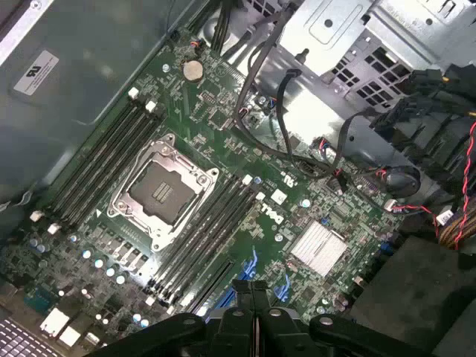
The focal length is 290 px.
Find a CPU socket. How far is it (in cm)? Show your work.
Location: (164, 189)
Edges: (135, 224), (187, 157)
Size in pixels = sqrt((187 - 135)^2 + (224 - 157)^2) = 85 px
Real size ≈ 8.6 cm
Depth = focal length * real size / size in pixels = 290 * 8.6 / 85 = 29.3 cm
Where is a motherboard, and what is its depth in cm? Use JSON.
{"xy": [167, 208], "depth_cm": 29.5}
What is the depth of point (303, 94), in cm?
29.9
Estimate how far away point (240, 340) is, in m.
0.09
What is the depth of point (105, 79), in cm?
26.9
